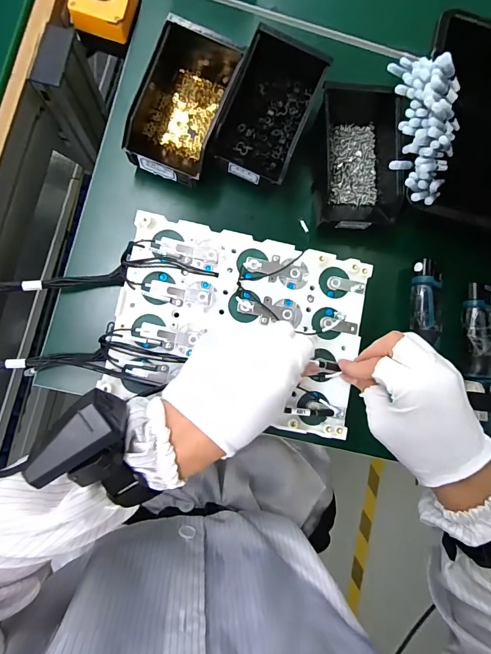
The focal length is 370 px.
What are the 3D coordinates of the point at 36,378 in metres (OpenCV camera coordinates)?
(-0.263, 0.065, 0.462)

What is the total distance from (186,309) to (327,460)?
36.5cm

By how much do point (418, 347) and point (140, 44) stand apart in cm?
54.0

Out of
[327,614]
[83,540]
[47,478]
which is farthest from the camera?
[327,614]

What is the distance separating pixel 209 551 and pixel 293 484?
171 mm

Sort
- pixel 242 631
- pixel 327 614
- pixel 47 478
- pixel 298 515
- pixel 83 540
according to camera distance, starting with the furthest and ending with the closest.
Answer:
pixel 298 515, pixel 327 614, pixel 242 631, pixel 83 540, pixel 47 478

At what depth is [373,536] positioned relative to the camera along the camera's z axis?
124.2 cm

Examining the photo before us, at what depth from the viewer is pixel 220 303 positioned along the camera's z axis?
0.357 m

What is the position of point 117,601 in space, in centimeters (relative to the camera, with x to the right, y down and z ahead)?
(-10.4, 22.4, 29.9)

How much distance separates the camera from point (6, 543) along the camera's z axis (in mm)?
247

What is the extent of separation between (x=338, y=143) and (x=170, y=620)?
23.00 inches

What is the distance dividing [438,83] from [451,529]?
454 mm

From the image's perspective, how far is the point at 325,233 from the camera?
0.522 m

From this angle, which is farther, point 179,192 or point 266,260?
point 179,192

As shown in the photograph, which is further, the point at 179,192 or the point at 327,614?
the point at 179,192

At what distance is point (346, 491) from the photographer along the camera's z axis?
117.1 cm

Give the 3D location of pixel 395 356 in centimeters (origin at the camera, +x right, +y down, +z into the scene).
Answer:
(12.5, 2.4, 30.6)

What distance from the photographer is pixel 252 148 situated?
0.498m

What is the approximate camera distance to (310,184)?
0.523 metres

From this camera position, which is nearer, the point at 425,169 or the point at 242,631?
the point at 242,631

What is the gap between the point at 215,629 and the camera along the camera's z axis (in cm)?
30.7

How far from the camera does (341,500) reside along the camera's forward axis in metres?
1.168

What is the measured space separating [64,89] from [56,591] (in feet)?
1.925
